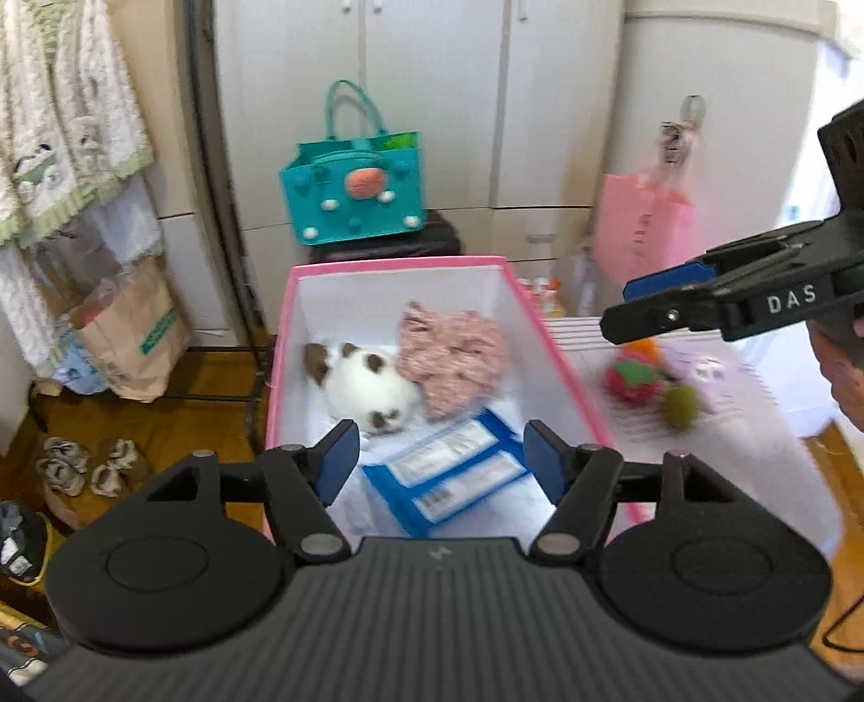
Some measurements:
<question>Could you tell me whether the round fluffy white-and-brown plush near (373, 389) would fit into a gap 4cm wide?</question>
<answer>no</answer>
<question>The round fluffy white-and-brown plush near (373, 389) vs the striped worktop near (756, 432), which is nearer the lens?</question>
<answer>round fluffy white-and-brown plush</answer>
